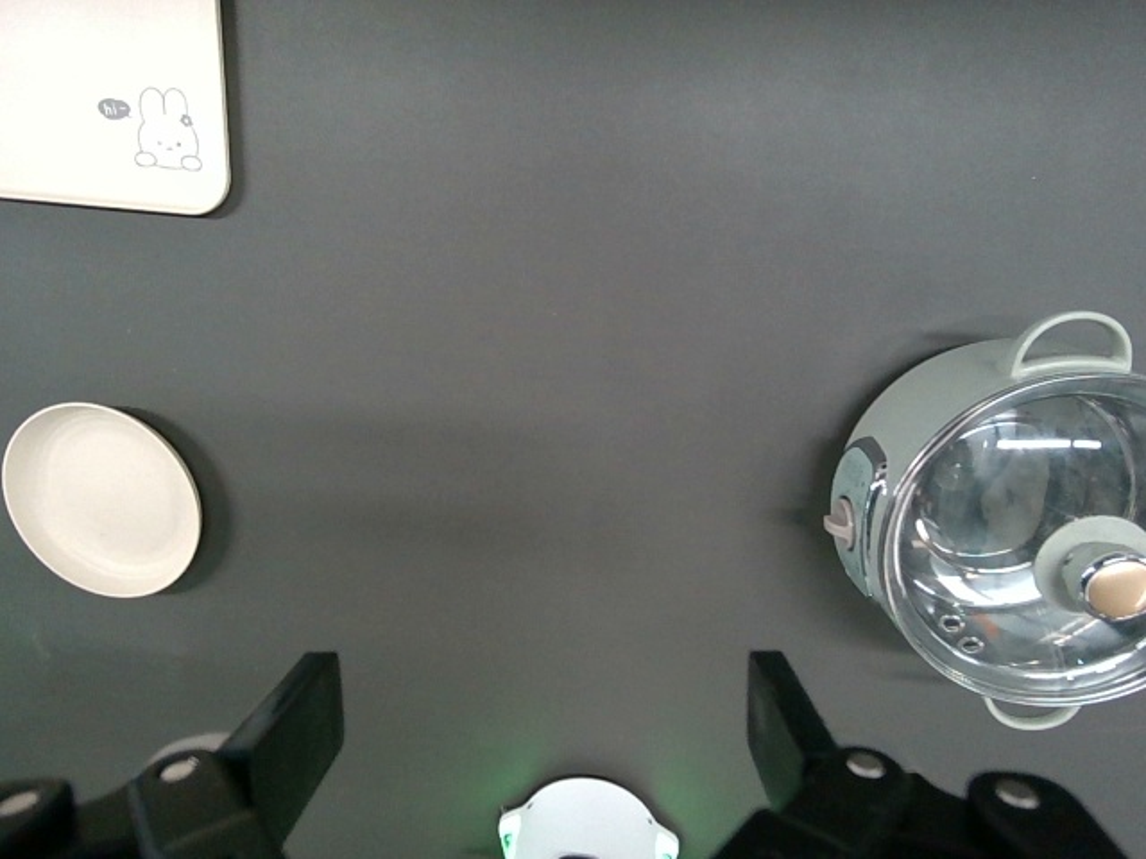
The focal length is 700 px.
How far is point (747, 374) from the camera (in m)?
0.584
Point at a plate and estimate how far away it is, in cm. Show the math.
Pixel: (101, 500)
Opposite edges: (25, 422), (178, 575)
Apparent size = sqrt((178 - 25)^2 + (575 - 422)^2) = 216 px
Actual size ≈ 20.0 cm
Distance from the camera = focal length * actual size / apparent size = 700 * 20.0 / 216 = 64.8 cm
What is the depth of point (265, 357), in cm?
62.5
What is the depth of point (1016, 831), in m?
0.089
